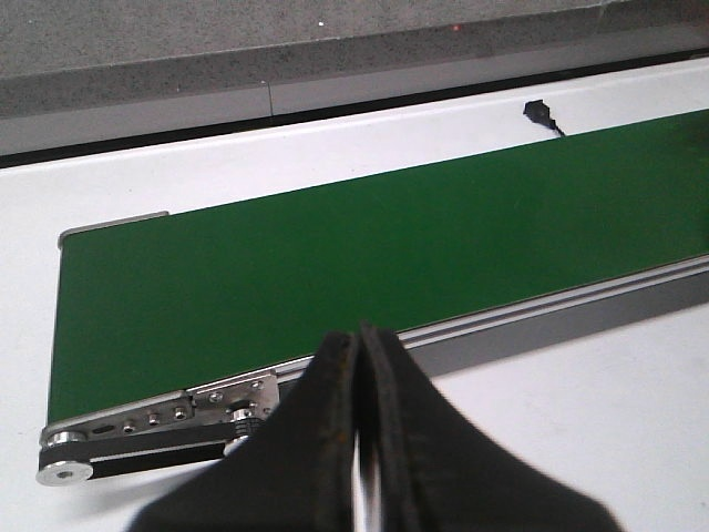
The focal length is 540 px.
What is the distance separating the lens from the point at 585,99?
2.090ft

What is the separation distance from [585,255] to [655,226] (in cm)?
6.4

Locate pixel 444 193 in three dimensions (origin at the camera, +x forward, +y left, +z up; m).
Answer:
(0.429, -0.071, 0.038)

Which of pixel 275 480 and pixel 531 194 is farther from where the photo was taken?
pixel 531 194

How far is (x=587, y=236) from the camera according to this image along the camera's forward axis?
39.6 cm

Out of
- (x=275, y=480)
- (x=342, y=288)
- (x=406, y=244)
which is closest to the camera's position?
(x=275, y=480)

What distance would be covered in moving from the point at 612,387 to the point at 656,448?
0.05 meters

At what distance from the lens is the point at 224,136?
0.59 metres

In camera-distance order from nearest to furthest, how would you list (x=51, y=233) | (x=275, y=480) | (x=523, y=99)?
1. (x=275, y=480)
2. (x=51, y=233)
3. (x=523, y=99)

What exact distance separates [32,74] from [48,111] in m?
0.04

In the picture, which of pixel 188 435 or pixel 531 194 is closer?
pixel 188 435

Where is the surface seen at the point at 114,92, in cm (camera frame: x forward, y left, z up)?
(52.8, 23.2, 14.4)

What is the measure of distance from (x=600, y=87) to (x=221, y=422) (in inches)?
22.68

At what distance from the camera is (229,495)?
6.3 centimetres

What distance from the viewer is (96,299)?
1.185 ft

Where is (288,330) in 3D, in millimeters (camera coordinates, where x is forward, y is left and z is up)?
(345, 42, -57)

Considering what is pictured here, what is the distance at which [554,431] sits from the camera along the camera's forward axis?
0.37 m

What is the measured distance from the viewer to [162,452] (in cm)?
31.8

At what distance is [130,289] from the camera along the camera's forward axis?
0.37 metres

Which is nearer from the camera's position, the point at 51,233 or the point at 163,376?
the point at 163,376

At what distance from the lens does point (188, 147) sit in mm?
576

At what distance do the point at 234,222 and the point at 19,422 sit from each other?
200 millimetres

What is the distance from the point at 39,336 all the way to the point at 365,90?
0.40 metres
